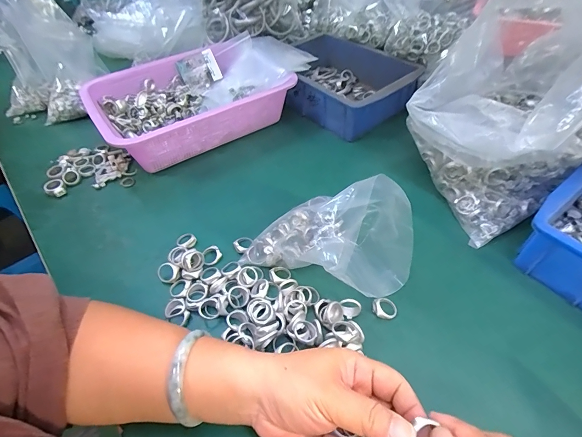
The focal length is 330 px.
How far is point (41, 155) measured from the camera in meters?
0.509

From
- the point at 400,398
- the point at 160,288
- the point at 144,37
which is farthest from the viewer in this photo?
the point at 144,37

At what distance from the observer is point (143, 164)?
0.462 metres

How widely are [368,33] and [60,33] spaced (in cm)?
54.4

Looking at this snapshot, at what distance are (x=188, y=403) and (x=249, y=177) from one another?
0.316m

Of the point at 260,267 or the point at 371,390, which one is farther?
the point at 260,267

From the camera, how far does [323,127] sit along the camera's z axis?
1.812ft

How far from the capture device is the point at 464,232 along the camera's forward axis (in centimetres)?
40.3

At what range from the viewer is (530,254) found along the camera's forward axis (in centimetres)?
34.7

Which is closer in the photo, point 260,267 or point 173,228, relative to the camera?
point 260,267

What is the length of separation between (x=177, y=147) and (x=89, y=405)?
0.335 meters

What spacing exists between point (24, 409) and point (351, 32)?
2.241 feet

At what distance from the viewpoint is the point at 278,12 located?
0.641 meters

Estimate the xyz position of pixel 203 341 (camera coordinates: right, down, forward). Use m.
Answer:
(-0.070, 0.098, 0.257)

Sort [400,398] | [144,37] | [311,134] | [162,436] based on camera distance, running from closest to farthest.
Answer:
[400,398] → [162,436] → [311,134] → [144,37]

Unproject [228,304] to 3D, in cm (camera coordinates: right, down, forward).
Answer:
(-6.6, 9.0, 33.9)

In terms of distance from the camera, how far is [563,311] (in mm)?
335

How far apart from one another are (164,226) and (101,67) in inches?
18.48

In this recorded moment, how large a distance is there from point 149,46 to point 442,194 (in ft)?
2.191

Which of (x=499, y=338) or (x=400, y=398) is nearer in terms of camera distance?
(x=400, y=398)

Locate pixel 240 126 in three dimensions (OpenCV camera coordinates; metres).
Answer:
(-0.082, -0.147, 0.518)

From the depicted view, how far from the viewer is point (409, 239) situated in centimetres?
29.2

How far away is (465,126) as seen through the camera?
1.165 feet
